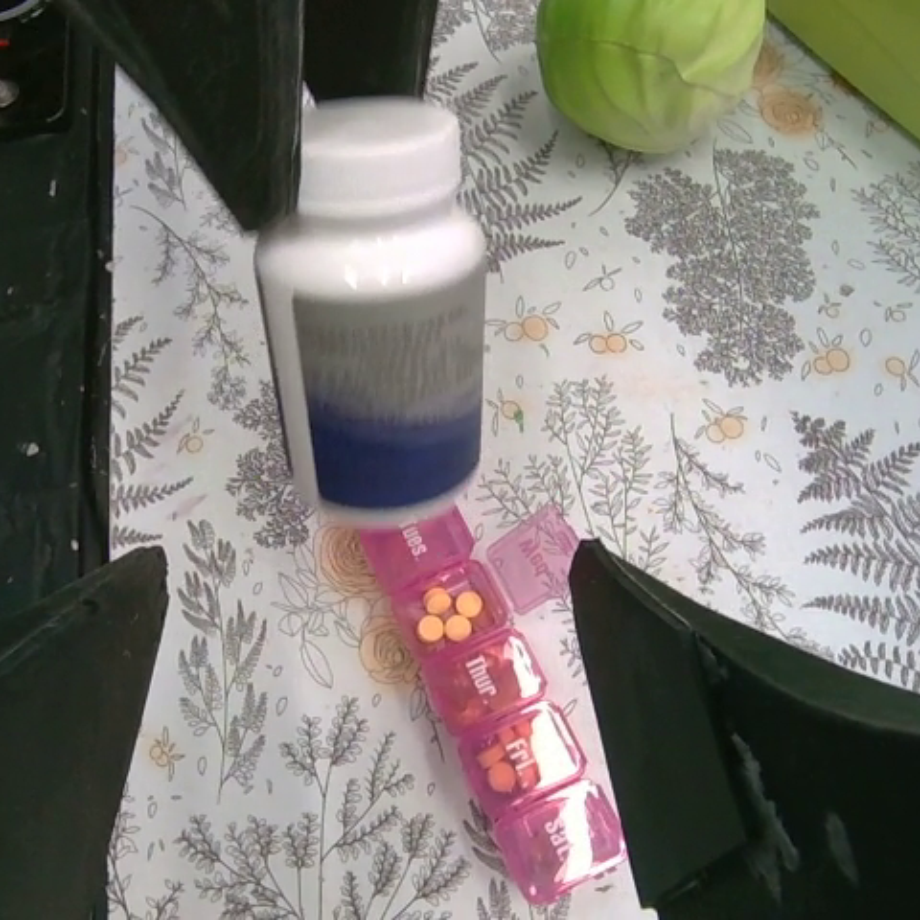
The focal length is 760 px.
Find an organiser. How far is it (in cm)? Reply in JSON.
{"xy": [556, 832], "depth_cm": 24.9}
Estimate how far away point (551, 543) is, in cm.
26.1
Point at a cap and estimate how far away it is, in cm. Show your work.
Position in the image: (378, 158)
Edge pixels: (301, 156), (460, 156)
Size in the image = 460 - 301 = 159 px
Actual size ≈ 3.0 cm
Distance = focal length × actual size / size in the image = 760 × 3.0 / 159 = 14.3 cm
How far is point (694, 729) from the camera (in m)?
0.094
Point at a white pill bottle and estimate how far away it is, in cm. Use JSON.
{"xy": [372, 273], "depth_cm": 14.0}
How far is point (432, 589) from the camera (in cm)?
29.0
